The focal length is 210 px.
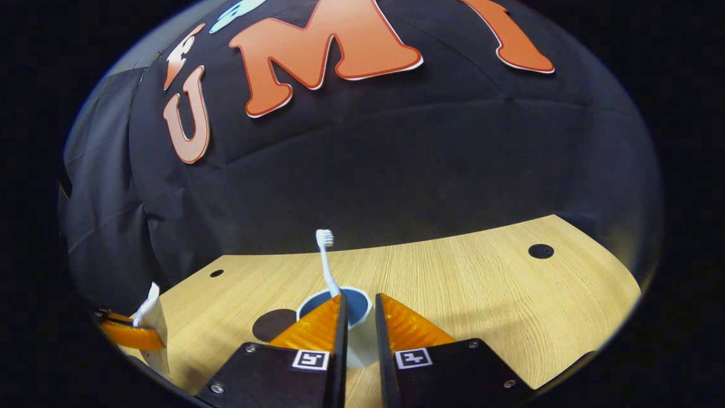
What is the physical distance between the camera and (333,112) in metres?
0.343

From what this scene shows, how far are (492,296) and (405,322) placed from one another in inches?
9.13

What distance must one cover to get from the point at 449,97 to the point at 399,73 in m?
0.097

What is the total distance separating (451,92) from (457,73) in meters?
0.048

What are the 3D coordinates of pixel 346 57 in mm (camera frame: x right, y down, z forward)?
(-26, -302, 277)

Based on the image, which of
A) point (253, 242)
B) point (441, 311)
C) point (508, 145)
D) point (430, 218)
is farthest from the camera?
point (253, 242)

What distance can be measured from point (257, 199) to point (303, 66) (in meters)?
0.380

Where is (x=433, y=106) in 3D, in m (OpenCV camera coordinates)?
(0.124, -0.193, 0.303)

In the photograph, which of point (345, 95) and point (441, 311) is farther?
point (345, 95)

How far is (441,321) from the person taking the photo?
0.735ft

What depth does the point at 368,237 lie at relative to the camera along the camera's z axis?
0.473 meters

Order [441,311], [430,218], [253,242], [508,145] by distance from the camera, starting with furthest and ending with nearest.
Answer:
1. [253,242]
2. [430,218]
3. [508,145]
4. [441,311]

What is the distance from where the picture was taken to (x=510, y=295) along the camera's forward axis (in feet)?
0.715

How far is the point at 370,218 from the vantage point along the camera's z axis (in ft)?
1.454

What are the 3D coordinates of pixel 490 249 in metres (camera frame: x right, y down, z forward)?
(0.259, 0.102, 0.343)

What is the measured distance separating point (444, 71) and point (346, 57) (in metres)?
0.175

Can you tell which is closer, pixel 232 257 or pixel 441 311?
pixel 441 311

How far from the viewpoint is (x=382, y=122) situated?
33.7cm

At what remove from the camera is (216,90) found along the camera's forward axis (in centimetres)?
34.7

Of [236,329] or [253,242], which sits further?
[253,242]

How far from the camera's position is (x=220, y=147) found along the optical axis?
428 mm

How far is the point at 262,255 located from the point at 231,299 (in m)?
0.240

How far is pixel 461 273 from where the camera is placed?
0.312m
